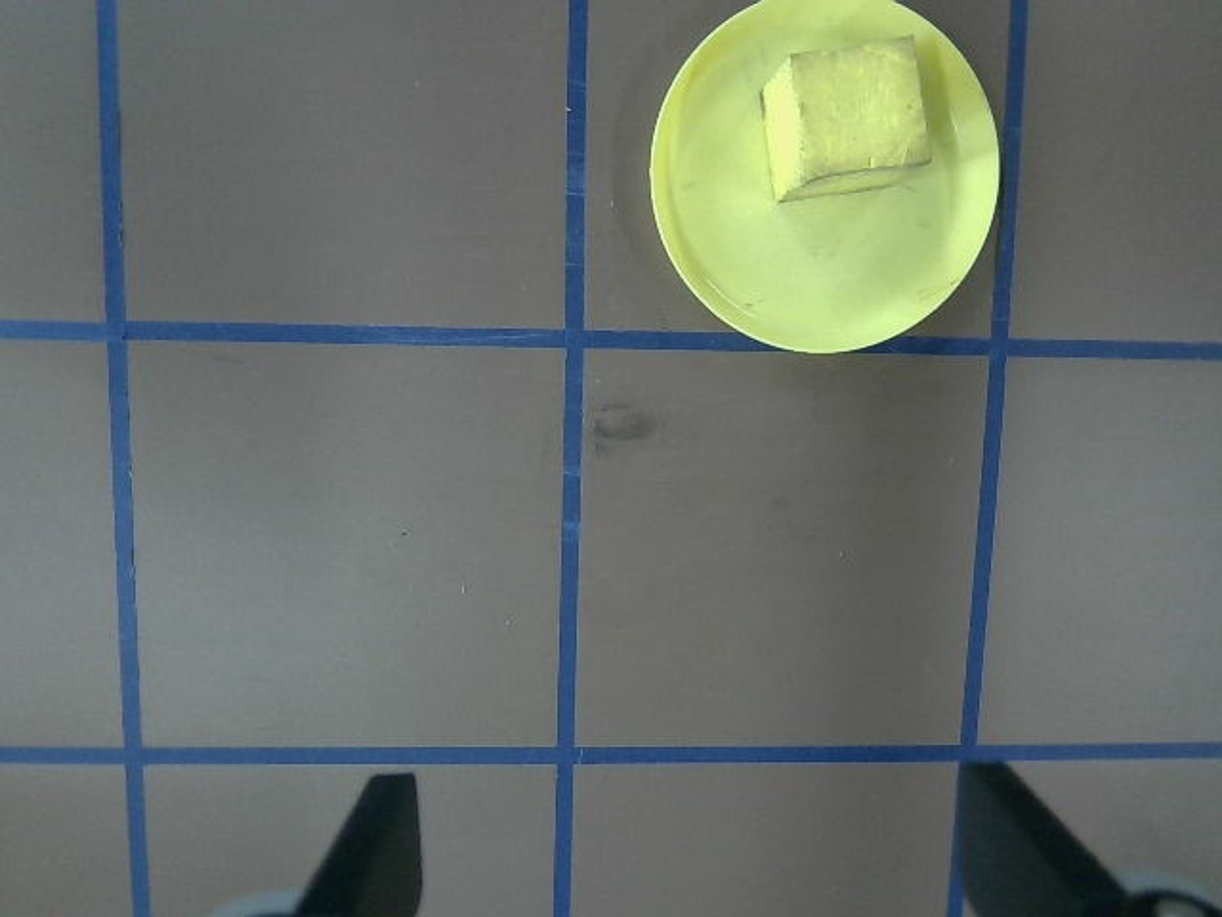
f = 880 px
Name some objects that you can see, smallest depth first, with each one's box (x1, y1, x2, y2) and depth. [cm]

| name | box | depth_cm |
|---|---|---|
| yellow sponge block | [762, 36, 932, 201] | 41.9 |
| yellow plate | [651, 0, 999, 353] | 48.3 |

